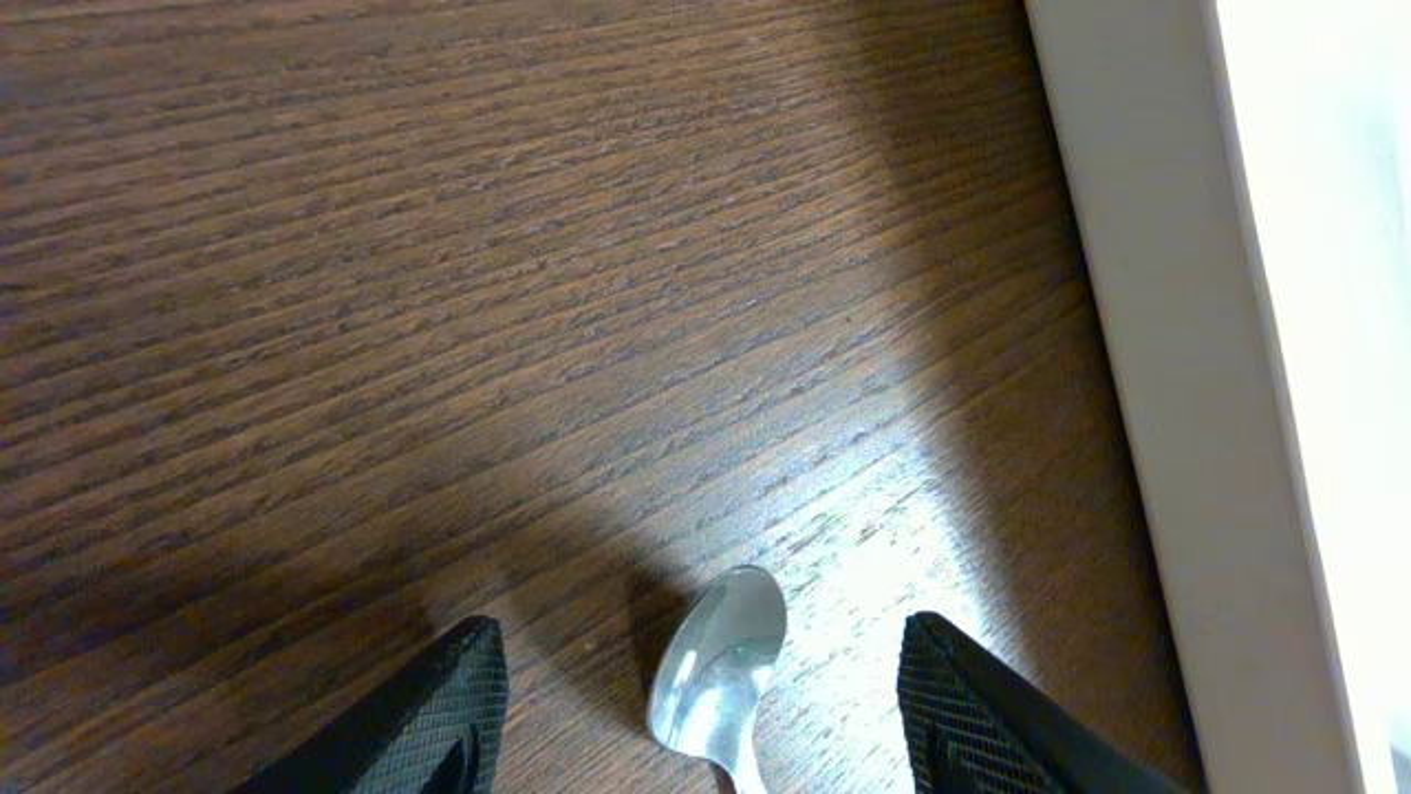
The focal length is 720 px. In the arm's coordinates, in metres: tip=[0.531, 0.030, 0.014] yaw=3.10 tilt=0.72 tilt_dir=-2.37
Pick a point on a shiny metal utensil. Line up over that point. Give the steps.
Shiny metal utensil: pixel (722, 651)
Where the gripper would land: (625, 611)
Offset right in the image ≈ 0.014 m
Offset up in the image ≈ -0.006 m
Image right, in the arm's axes = (cos(yaw), sin(yaw)) = (cos(3.10), sin(3.10)) = (-0.999, 0.042)
Image up, in the arm's axes = (-sin(yaw), cos(yaw)) = (-0.042, -0.999)
Move = offset right × image right + offset up × image up = 0.014 × (-0.999, 0.042) + (-0.006) × (-0.042, -0.999) = (-0.014, 0.007) m
New position = tip + move = (0.531, 0.030) + (-0.014, 0.007) = (0.517, 0.037) m
Distance to move = √((-0.014)² + 0.007²) = 0.016 m
Lined up before moving (within 0.02 m)? 0.016 < 0.02, so yes
